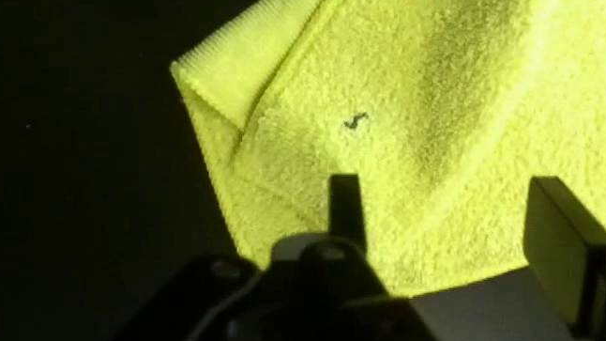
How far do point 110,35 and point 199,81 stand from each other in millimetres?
41

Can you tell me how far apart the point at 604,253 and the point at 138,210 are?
19.9cm

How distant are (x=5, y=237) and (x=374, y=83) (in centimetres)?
16.6

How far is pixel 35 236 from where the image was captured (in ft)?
0.96

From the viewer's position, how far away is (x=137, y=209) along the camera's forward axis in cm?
28.6

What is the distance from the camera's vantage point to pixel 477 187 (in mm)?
273

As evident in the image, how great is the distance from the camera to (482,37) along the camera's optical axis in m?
0.25

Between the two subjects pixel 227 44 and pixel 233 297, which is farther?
pixel 227 44

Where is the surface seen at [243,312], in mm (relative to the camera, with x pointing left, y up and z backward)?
(10, -23, -116)

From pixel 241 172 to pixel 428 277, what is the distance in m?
0.09

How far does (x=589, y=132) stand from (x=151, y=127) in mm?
174

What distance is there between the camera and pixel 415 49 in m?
0.26

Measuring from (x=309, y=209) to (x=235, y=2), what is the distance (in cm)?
8.6

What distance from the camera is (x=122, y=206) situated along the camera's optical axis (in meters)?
0.29

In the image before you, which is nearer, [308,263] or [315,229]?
[308,263]

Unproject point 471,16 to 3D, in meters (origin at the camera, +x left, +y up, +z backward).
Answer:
(-0.064, 0.058, -0.255)

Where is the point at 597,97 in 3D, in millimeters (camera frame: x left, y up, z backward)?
(-115, 29, -265)

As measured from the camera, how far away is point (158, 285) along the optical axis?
29.2 centimetres

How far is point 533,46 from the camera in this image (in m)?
0.26

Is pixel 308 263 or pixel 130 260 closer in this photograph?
pixel 308 263

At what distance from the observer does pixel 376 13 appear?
26.1 cm
